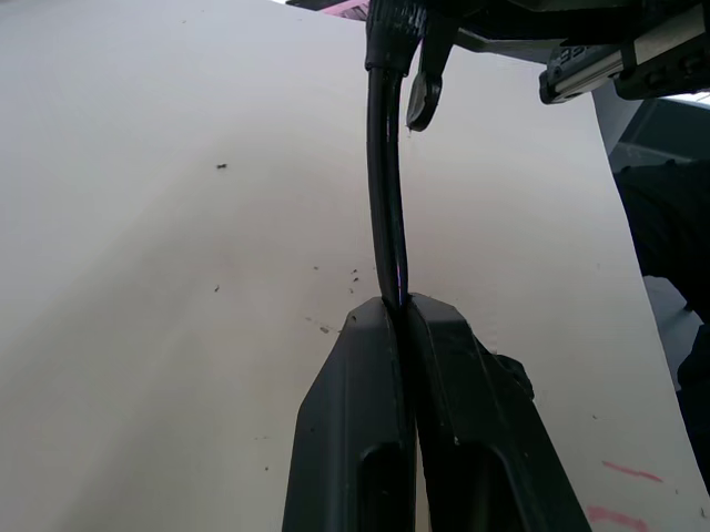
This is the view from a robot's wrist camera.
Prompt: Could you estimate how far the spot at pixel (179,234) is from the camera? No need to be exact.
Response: 22 centimetres

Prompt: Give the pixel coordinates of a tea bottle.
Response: not in frame

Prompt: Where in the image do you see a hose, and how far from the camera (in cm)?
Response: (384,178), 9 centimetres

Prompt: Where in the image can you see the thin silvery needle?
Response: no thin silvery needle visible

